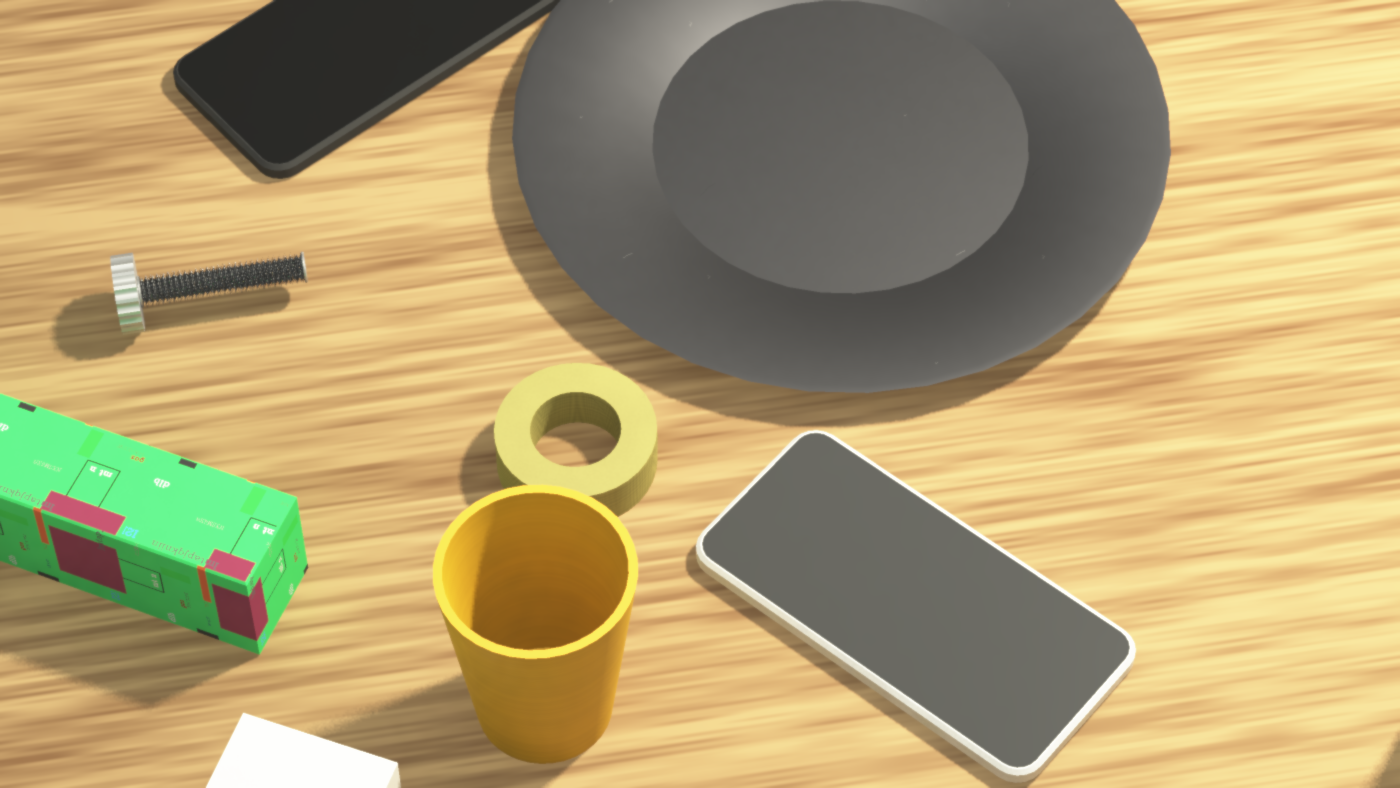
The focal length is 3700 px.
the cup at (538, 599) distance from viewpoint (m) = 1.2
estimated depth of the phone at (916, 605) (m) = 1.3
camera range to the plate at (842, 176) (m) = 1.4
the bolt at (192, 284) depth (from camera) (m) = 1.3
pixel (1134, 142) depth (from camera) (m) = 1.4
